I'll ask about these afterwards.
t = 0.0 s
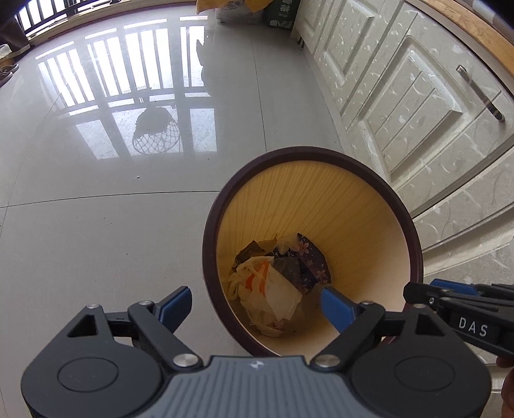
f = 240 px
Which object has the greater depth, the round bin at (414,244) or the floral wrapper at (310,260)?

floral wrapper

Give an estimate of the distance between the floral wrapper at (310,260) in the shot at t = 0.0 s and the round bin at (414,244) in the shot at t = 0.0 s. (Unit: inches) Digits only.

8.6

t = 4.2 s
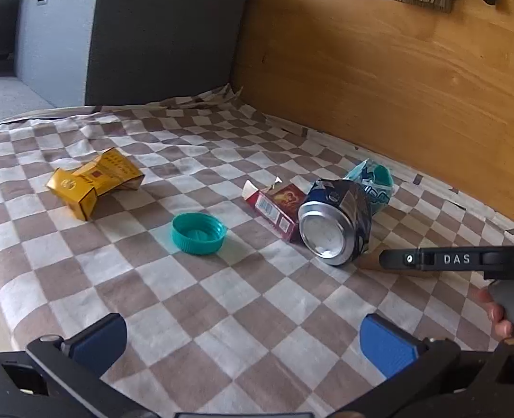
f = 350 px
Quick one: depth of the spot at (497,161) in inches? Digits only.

18.9

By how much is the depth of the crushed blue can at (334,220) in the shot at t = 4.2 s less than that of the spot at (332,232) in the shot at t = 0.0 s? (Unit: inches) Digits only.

3.0

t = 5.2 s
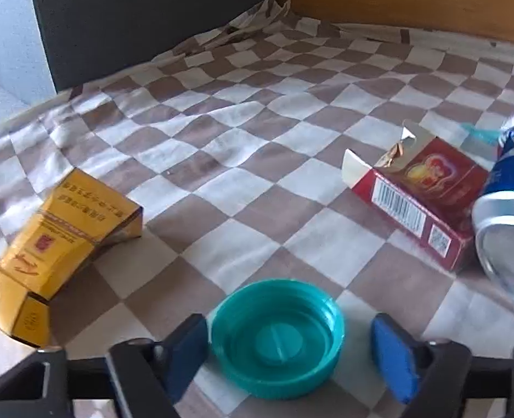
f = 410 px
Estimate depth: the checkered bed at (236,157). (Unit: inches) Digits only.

11.2

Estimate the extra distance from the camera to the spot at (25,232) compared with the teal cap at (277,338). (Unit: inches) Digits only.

1.6

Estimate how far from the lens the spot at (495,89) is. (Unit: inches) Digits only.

13.3

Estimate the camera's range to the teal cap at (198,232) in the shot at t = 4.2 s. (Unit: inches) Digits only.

12.8

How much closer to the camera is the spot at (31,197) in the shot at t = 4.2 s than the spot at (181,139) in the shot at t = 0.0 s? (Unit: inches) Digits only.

9.9

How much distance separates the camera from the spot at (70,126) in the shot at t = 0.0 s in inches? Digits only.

21.1

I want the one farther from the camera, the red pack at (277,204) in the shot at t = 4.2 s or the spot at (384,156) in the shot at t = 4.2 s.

spot at (384,156) in the shot at t = 4.2 s

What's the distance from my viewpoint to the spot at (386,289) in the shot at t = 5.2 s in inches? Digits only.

6.8

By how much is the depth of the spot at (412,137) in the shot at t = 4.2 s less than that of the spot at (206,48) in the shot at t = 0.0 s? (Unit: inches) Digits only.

6.9

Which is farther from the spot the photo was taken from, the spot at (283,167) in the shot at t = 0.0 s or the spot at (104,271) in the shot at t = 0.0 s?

spot at (104,271) in the shot at t = 0.0 s

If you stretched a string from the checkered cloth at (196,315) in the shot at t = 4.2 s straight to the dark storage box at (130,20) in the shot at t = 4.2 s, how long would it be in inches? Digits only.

21.0

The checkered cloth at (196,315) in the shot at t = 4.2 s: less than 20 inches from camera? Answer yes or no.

Yes

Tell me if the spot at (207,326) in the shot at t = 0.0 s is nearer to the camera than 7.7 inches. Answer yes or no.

No

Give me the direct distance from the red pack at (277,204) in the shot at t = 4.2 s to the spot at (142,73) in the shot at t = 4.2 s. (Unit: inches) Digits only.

16.4

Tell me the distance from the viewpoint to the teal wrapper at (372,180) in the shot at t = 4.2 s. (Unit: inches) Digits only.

16.4

